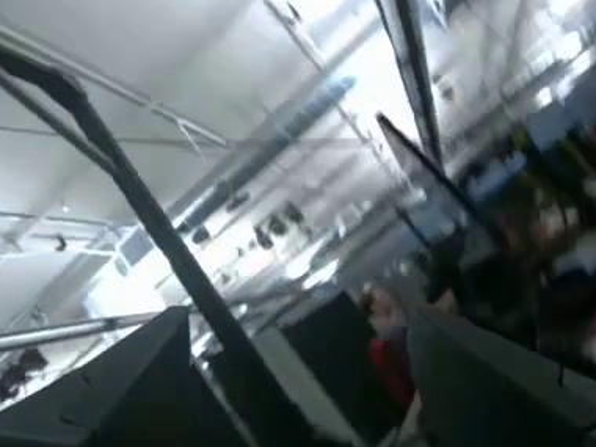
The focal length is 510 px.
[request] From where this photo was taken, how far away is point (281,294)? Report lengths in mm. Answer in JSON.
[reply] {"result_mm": 5027}
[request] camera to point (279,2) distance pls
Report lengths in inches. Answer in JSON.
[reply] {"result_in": 119.6}
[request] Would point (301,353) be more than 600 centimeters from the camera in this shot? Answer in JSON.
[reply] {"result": false}
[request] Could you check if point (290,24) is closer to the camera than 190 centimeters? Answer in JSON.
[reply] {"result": false}
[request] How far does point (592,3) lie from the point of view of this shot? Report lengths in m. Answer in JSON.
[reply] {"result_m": 4.722}
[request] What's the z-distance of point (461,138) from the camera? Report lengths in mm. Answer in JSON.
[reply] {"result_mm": 5354}
